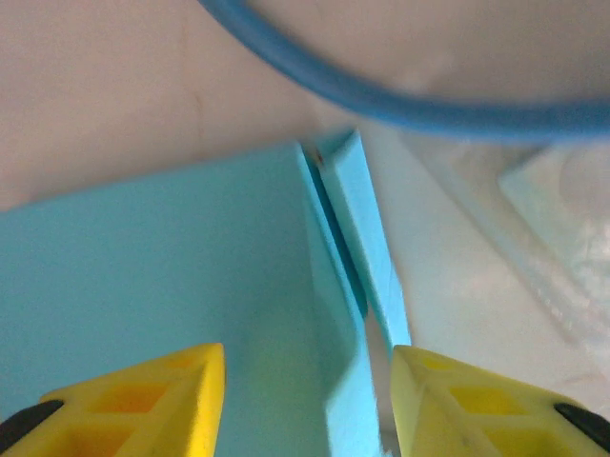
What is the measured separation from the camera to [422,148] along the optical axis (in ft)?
0.340

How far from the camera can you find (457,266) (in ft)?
0.377

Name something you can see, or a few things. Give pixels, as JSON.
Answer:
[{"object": "blue cable", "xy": [400, 100]}, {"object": "box", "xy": [162, 267]}]

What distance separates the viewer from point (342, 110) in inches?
4.29

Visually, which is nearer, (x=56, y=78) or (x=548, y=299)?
(x=548, y=299)

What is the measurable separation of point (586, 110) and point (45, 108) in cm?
20.1

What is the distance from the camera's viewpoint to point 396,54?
96 millimetres

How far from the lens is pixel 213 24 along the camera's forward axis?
0.114 m

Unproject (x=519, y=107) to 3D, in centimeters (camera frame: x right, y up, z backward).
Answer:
(5.2, 2.9, -8.9)

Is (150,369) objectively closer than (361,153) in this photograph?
Yes

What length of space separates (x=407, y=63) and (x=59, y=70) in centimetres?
14.1

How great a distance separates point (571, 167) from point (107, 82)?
15.6 centimetres

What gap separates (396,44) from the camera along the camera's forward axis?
9.5 cm

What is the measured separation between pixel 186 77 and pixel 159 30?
0.66 inches

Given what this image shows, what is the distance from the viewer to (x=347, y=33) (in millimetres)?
99

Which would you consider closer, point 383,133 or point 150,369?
point 150,369

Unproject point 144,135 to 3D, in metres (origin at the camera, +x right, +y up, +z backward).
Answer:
(-0.063, 0.037, -0.148)

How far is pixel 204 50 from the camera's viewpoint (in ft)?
0.393
